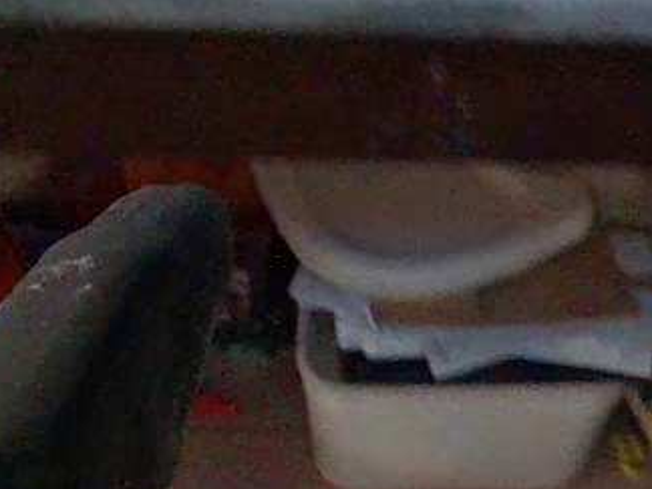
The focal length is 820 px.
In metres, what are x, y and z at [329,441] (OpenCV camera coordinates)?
(0.006, 0.189, 0.807)

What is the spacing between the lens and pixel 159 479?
0.084 metres

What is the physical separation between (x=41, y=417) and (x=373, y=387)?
0.667m

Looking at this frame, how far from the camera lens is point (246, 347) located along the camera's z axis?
0.998 metres

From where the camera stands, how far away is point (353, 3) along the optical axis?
0.237 metres

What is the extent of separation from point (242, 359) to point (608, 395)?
0.446 metres

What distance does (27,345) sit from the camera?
0.226 ft

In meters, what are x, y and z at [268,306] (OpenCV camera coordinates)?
(-0.062, 0.071, 0.964)

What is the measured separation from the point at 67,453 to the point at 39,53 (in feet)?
0.663

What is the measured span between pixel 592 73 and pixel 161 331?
20.3cm

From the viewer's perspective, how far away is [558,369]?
0.726m

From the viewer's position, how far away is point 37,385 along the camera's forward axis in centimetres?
6.6

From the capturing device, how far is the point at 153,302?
0.079 meters

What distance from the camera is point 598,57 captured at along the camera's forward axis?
0.789ft

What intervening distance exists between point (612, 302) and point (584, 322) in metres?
0.040

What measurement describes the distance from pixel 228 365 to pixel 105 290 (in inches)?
37.00

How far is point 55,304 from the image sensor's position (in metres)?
0.073

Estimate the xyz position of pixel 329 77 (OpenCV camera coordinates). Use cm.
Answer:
(0.1, -5.1, 25.0)
